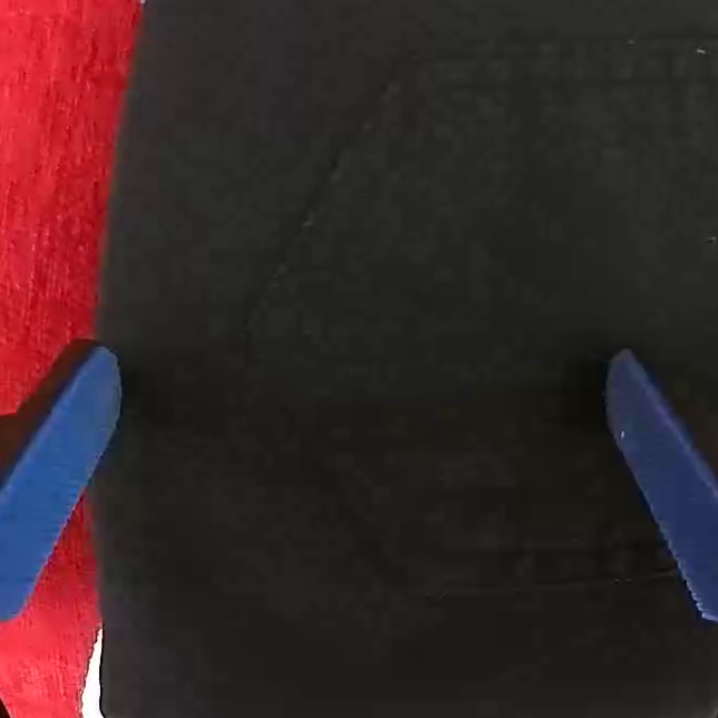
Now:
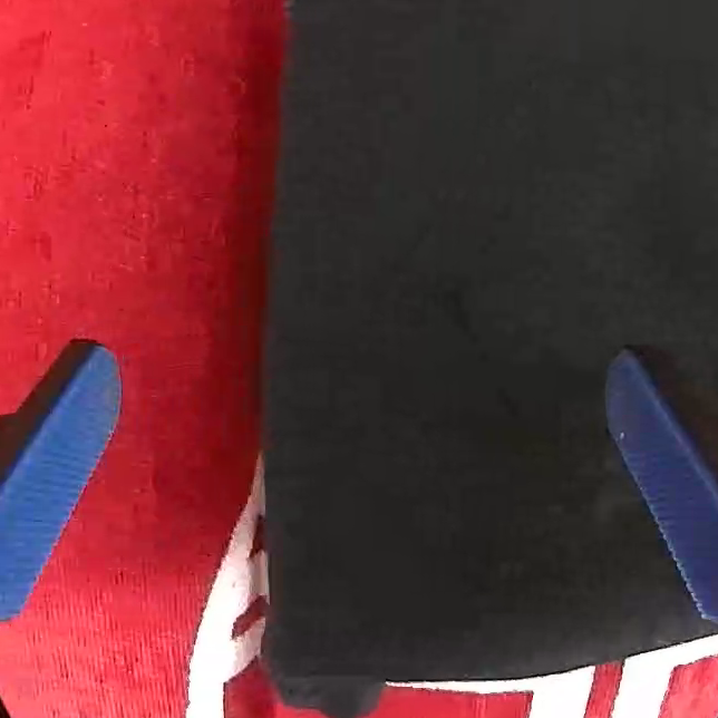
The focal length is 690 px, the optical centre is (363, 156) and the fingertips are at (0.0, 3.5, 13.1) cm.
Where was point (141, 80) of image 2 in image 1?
[39, 103]
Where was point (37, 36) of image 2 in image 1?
out of view
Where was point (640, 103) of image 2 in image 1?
[508, 76]
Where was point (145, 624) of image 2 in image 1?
[31, 648]
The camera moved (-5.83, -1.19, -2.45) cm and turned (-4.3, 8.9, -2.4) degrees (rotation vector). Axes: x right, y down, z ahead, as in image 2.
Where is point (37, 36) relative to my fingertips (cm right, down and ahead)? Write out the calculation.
Match in image 1: out of view, so can't triangulate
Depth ≈ 18.4 cm
Right of the camera ≈ -9.6 cm
Down from the camera ≈ -3.5 cm
From the fingertips = (right, down, depth) − fingertips = (-9.6, -3.5, 18.4) − (0.0, 3.5, 13.1) = (-9.6, -7.0, 5.3) cm
Would the fingertips close on that exact spot? no
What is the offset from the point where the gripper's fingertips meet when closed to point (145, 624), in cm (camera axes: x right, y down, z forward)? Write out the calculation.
Match in image 1: (31, 648)
Lens distortion: too large to triangulate
Depth ≈ 16.2 cm
Right of the camera ≈ -6.4 cm
Down from the camera ≈ 13.8 cm
From the fingertips = (right, down, depth) − fingertips = (-6.4, 13.8, 16.2) − (0.0, 3.5, 13.1) = (-6.4, 10.3, 3.1) cm
Would the fingertips close on that exact spot? no
